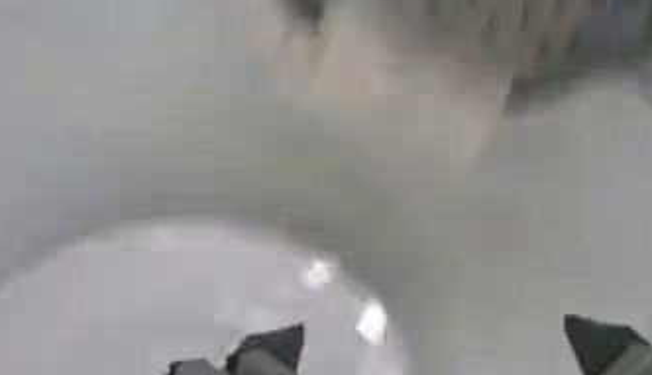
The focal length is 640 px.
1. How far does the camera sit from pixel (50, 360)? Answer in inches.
~15.7 inches
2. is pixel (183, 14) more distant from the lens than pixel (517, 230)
No
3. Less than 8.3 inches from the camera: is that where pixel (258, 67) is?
No
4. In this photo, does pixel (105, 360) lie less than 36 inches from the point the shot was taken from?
Yes
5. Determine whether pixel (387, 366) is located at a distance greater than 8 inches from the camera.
Yes
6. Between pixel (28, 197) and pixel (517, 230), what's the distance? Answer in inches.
~13.3 inches
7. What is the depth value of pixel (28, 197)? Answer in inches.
~15.8 inches
